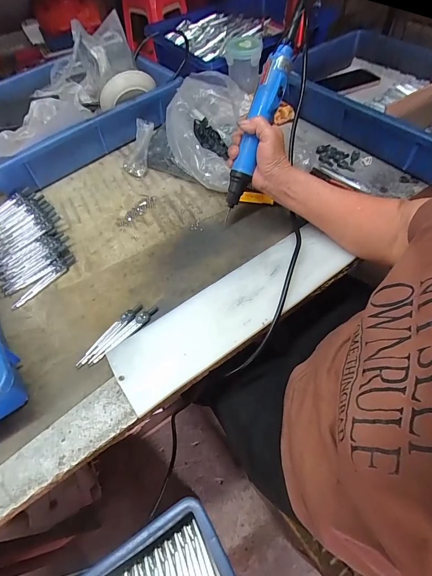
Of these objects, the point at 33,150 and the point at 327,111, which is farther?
the point at 327,111

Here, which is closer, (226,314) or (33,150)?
(226,314)

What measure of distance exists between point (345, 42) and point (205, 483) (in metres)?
1.113

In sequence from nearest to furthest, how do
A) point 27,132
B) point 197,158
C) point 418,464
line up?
point 418,464, point 197,158, point 27,132

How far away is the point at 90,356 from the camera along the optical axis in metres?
0.381

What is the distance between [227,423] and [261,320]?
154 millimetres

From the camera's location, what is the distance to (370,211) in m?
0.403

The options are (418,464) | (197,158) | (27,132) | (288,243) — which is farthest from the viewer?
(27,132)

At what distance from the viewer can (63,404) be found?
35.1 centimetres

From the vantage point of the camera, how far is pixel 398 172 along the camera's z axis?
1.734 feet

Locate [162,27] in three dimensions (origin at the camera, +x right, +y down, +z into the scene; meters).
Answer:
(-0.114, -0.549, 0.669)

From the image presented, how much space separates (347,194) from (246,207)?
166 millimetres

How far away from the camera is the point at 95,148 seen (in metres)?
0.593

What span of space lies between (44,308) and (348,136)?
1.961 feet

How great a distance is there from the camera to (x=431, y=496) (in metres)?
0.169

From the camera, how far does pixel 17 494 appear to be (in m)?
0.300

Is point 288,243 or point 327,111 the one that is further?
point 327,111

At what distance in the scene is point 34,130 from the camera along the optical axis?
0.566m

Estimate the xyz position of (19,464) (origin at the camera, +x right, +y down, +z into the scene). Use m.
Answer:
(-0.211, 0.190, 0.317)

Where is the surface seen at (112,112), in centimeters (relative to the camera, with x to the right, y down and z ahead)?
(-18.7, -31.6, 56.4)

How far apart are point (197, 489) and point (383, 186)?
2.789 ft

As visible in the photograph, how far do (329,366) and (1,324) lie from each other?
0.438 meters

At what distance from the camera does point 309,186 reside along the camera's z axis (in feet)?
1.374
